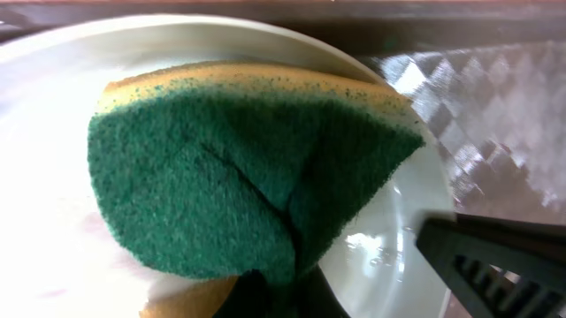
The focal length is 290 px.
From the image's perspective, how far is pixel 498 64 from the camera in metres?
0.126

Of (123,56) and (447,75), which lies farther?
(447,75)

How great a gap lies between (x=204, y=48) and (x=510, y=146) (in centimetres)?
15.4

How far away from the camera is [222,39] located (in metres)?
0.079

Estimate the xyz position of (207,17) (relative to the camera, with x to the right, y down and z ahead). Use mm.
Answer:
(-19, -36, 72)

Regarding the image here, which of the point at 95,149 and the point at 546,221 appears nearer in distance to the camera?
the point at 95,149

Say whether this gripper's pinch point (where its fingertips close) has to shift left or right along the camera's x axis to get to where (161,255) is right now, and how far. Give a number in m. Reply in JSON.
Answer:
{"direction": "left", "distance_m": 0.039}

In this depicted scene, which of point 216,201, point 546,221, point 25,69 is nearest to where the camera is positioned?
point 25,69

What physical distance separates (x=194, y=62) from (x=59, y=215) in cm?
5.7

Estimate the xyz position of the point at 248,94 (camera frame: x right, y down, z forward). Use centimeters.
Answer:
(-1.1, -2.0, 8.6)

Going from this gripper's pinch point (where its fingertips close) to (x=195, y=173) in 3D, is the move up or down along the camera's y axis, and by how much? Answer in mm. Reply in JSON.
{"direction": "up", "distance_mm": 29}

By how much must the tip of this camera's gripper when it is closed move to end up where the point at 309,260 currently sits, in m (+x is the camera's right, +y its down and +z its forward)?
(0.009, -0.002, -0.006)

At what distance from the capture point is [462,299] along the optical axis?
10.3 cm

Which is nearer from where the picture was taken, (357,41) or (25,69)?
(25,69)

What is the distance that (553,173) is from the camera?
0.550ft

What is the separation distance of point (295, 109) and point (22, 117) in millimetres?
73

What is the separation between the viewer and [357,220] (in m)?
0.115

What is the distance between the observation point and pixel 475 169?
13.8 centimetres

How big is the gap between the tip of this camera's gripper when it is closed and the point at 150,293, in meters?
0.046

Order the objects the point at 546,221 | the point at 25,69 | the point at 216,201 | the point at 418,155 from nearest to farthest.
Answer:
the point at 25,69 < the point at 216,201 < the point at 418,155 < the point at 546,221

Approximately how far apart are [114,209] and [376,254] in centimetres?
10.2

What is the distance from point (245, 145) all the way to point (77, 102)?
4.8 cm

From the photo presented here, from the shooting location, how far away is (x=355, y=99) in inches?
3.70

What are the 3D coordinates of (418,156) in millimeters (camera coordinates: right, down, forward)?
(55, -1, 116)

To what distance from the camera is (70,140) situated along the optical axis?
8.0cm

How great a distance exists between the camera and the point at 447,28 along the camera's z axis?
4.17 inches
